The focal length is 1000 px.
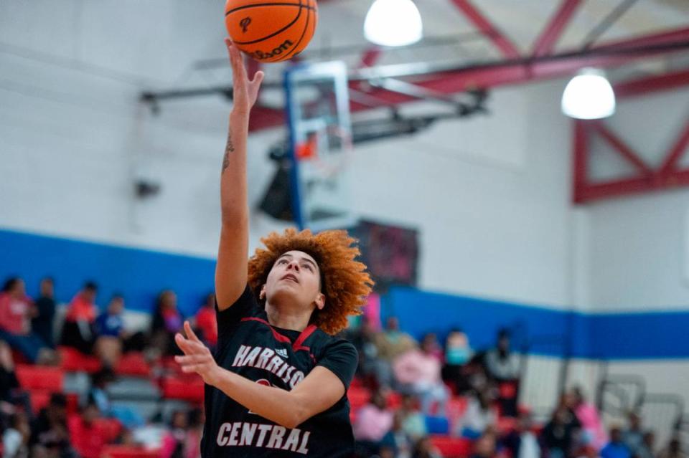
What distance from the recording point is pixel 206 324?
1365 centimetres

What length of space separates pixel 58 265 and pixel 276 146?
375 cm

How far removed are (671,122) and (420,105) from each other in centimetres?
548

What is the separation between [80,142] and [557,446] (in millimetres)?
8319

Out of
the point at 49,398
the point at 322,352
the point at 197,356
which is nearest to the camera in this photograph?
the point at 197,356

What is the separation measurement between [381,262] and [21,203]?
20.8ft

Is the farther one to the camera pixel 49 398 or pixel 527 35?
pixel 527 35

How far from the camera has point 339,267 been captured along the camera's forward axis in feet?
13.3

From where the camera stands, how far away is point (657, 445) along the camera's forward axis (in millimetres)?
19016

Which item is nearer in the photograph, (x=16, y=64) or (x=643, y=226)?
(x=16, y=64)

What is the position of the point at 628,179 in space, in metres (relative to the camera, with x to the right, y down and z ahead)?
(5.75, -1.00, 20.30)

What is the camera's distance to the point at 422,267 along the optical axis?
17781mm

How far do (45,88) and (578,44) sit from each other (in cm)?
906

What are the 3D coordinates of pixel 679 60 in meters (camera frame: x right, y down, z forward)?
(6.49, -3.27, 19.41)

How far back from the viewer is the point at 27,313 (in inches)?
468

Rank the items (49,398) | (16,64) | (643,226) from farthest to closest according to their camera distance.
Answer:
(643,226)
(16,64)
(49,398)

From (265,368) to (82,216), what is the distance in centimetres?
1040

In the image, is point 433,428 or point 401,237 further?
point 401,237

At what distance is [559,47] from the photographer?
17.5m

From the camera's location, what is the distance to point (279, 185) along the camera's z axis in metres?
14.4

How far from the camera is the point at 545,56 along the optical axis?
42.7 feet

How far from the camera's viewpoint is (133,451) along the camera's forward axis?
34.3 feet

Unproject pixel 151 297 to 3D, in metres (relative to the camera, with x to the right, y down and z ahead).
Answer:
(-2.70, 0.96, 13.97)
